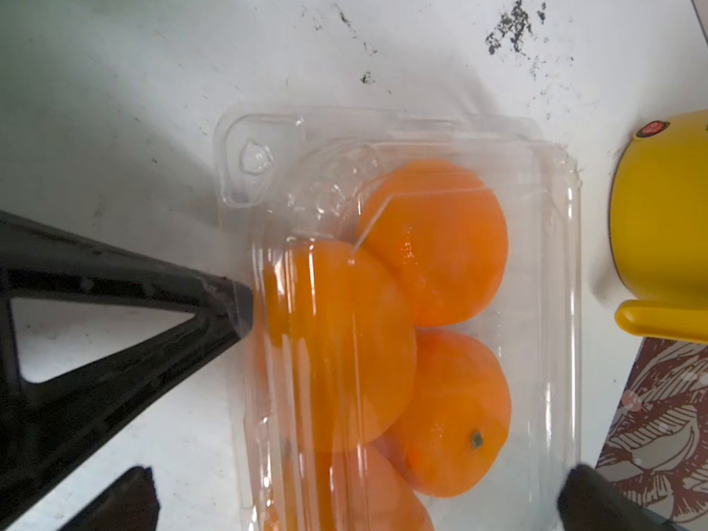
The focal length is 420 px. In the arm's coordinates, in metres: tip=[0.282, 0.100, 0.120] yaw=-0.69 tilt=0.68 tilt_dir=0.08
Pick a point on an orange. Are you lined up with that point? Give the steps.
Orange: at (430, 222)
Going straight down, the gripper lands at: (240, 364)
Gap right in the image ≈ 0.063 m
Gap up in the image ≈ 0.061 m
Image right, in the arm's axes = (cos(yaw), sin(yaw)) = (cos(-0.69), sin(-0.69)) = (0.771, -0.637)
Image up, in the arm's axes = (-sin(yaw), cos(yaw)) = (0.637, 0.771)
Move = gap right · image right + gap up · image up = 0.063 · (0.771, -0.637) + 0.061 · (0.637, 0.771) = (0.087, 0.007) m
New position = tip + move = (0.282, 0.100) + (0.087, 0.007) = (0.369, 0.107) m
Distance to move = √(0.087² + 0.007²) = 0.087 m
Lined up (within 0.02 m)? 0.087 ≥ 0.02, so no
